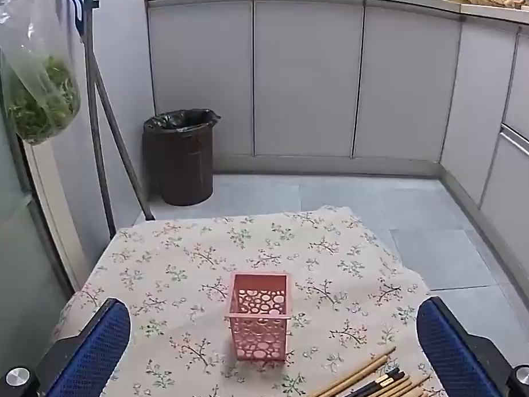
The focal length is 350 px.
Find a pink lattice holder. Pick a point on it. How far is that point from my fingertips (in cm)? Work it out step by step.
Where the fingertips would meet: pixel (274, 296), depth ~ 13.1 cm
Pink lattice holder: pixel (261, 296), depth ~ 46.9 cm
Forward = object depth - fingertip depth = 46.9 - 13.1 = 33.8 cm
Right of the fingertips ~ -1.9 cm
Down from the fingertips ~ 9.1 cm
Distance = sqrt(forward**2 + right**2 + down**2) = sqrt(33.8**2 + (-1.9)**2 + 9.1**2) = 35.1 cm
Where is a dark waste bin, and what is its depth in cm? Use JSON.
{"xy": [177, 138], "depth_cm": 114.4}
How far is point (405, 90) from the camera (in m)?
1.29
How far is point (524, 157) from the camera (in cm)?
84.3
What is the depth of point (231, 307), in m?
0.42
